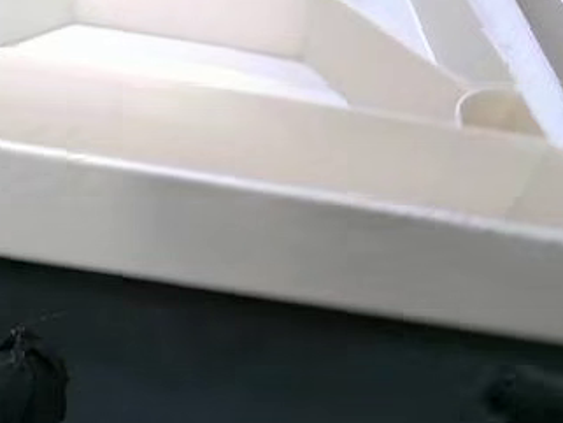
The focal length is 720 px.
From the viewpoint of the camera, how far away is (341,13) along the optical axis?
0.197 metres

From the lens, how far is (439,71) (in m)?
0.161

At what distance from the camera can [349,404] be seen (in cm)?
15.2

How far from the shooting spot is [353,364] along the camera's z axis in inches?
6.30

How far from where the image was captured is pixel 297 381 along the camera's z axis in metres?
0.155

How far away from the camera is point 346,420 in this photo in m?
0.149

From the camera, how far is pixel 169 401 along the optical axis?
0.480 ft
